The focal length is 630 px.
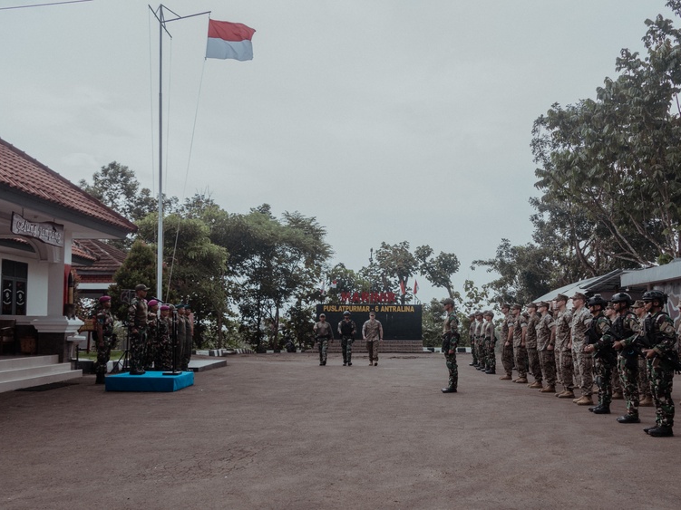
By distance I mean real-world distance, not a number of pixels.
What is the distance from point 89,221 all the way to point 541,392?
1003 centimetres

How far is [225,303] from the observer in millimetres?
26680

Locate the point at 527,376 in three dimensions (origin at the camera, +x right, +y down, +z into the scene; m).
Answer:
(4.63, 3.01, 15.40)

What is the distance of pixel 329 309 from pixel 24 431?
71.9 ft

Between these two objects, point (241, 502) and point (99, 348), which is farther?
point (99, 348)

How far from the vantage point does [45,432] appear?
7.52 metres

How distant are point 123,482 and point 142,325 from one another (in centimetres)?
739

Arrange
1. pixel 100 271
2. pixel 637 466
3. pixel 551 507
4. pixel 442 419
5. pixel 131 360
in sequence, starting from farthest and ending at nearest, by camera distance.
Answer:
1. pixel 100 271
2. pixel 131 360
3. pixel 442 419
4. pixel 637 466
5. pixel 551 507

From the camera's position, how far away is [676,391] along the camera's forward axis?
1173 centimetres

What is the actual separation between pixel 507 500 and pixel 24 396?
9.21 meters

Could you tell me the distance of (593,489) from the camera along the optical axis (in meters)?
4.90

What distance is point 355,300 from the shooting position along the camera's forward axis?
30.4 m

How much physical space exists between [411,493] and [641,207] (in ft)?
61.1

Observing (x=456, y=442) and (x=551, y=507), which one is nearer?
(x=551, y=507)

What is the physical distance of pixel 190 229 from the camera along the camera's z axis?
25494 mm

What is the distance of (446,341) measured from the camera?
11.4 meters

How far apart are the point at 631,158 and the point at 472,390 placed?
11890mm

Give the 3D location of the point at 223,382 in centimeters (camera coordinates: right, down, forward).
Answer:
(-249, 273, 1344)

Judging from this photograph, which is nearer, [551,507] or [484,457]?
[551,507]

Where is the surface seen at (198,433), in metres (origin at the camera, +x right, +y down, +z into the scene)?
(-1.67, 2.10, 7.39)

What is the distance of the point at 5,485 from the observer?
520cm

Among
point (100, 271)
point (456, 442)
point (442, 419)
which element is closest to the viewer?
point (456, 442)

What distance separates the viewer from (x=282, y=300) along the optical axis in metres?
32.0
